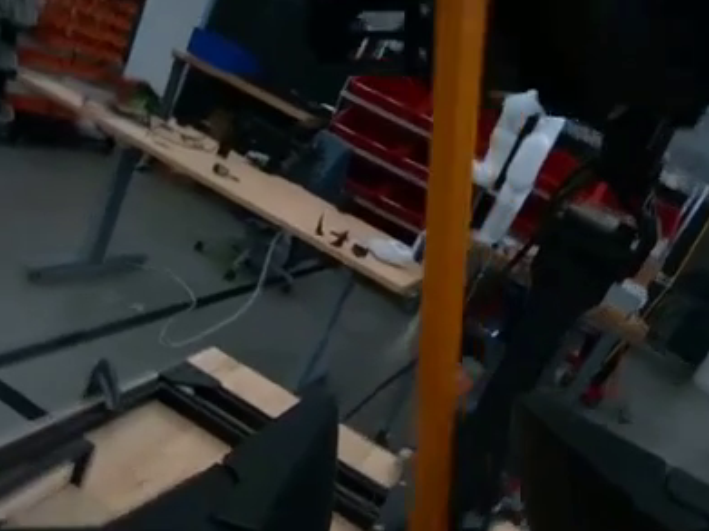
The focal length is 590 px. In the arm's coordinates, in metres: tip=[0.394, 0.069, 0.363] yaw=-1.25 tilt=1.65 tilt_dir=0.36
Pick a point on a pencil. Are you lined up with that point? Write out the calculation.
Pencil: pixel (439, 296)
Spot straight below the gripper: below the image
Error right in the image ≈ -0.008 m
Error up in the image ≈ 0.012 m
Image right, in the arm's axes = (cos(yaw), sin(yaw)) = (cos(-1.25), sin(-1.25)) = (0.315, -0.949)
Image up, in the arm's axes = (-sin(yaw), cos(yaw)) = (0.949, 0.315)
Move = error right · image right + error up · image up = -0.008 · (0.315, -0.949) + 0.012 · (0.949, 0.315) = (0.009, 0.011) m
Goal = tip + move = (0.394, 0.069) + (0.009, 0.011) = (0.403, 0.080) m
Length of the move = √(0.009² + 0.011²) = 0.014 m
Lined up (within 0.02 m)? 0.014 < 0.02, so yes
